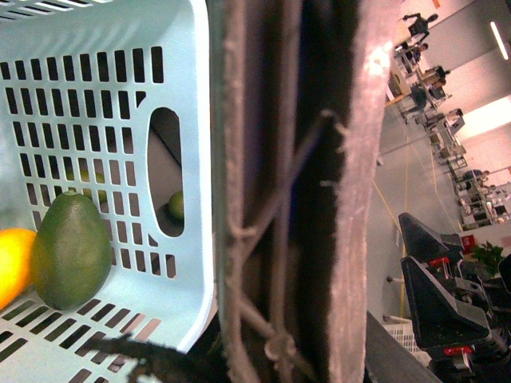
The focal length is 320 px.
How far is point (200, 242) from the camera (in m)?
0.260
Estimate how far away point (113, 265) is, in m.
0.305
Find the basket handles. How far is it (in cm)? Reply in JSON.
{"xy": [198, 152], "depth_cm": 23.8}
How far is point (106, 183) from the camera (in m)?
0.277
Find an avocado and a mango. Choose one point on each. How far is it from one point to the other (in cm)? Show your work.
Avocado: pixel (70, 251), depth: about 25.7 cm
Mango: pixel (12, 264), depth: about 25.2 cm
Difference across the image: about 4.5 cm
Depth difference = 25.7 - 25.2 = 0.5 cm
Straight-line distance = sqrt(difference across the image^2 + depth difference^2) = sqrt(4.5^2 + 0.5^2) = 4.5 cm
